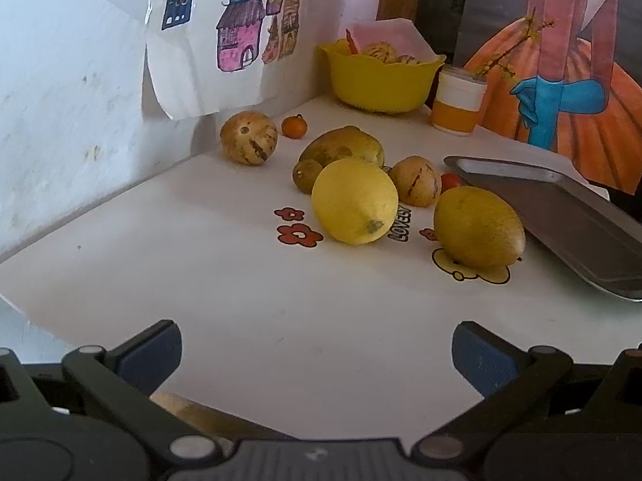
> Can you tell how far the metal tray is from the camera?
A: 0.36 m
B: 0.22 m
A: 0.36 m
> Set the gripper width for the smooth round yellow fruit seen at (356, 200): how wide is it?
A: 0.04 m
B: 0.05 m
C: 0.03 m
D: 0.02 m
B: 0.05 m
> What's the depth to the small brown fruit seen at (416, 179)?
A: 0.35 m
B: 0.17 m
A: 0.35 m
